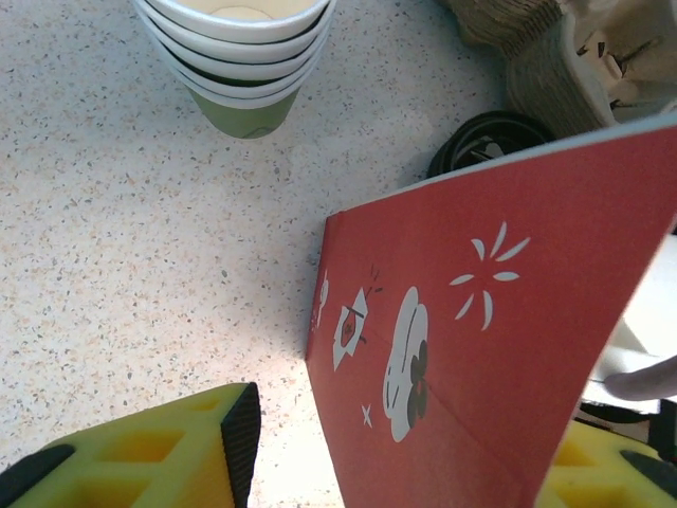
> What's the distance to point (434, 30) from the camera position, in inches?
13in
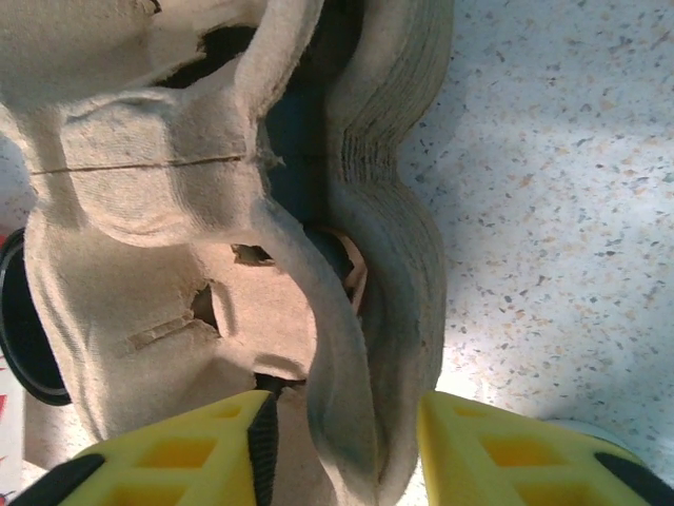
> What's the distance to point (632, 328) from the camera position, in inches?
7in
